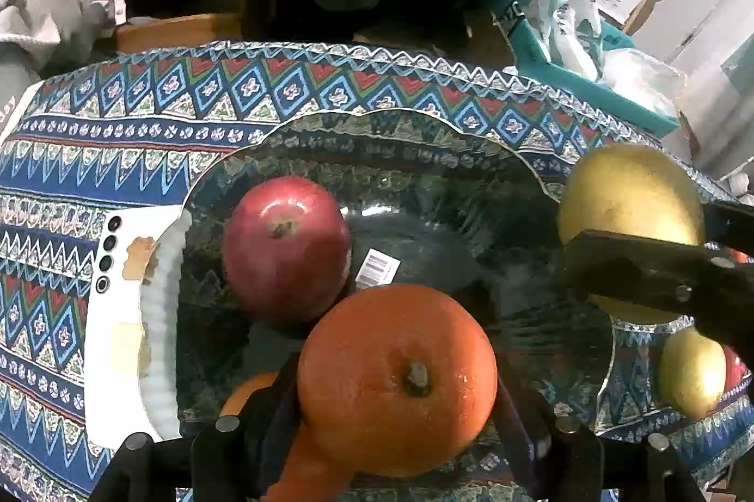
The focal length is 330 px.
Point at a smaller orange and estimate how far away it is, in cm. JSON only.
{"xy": [311, 479], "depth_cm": 11.2}
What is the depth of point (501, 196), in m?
0.19
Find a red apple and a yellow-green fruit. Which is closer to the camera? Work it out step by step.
Red apple: pixel (287, 244), depth ≈ 14.3 cm
Yellow-green fruit: pixel (625, 187), depth ≈ 8.5 cm
Depths: 8.5 < 14.3
Closer to the camera: yellow-green fruit
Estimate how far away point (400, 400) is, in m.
0.08
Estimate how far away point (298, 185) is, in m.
0.15
